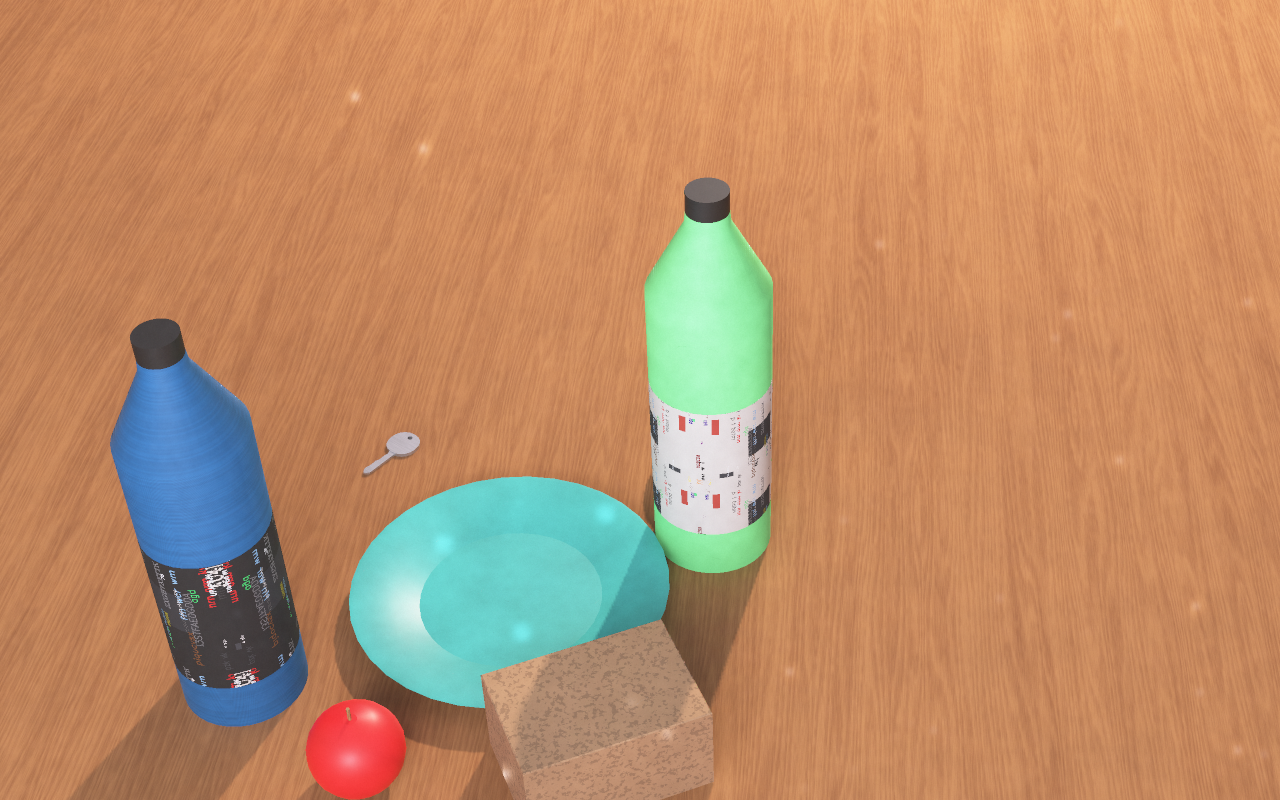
**Question:** Which of the two, point (1169,73) or the box at pixel (601,721), is further from the camera?
**Answer:** point (1169,73)

**Question:** Which of the two, the bottle at pixel (207,534) or the plate at pixel (501,582), is further from the camera?
**Answer:** plate

**Question:** Which of the two, point (1008,41) or point (699,294), is further from the camera?
**Answer:** point (1008,41)

**Question:** Which of the two, point (1160,243) or point (362,789), is further from the camera?
**Answer:** point (1160,243)

**Question:** What is the Euclidean distance between the plate at pixel (501,582) and the box at pixel (601,721), in feet? Leave out the unit.
**Answer:** 0.7

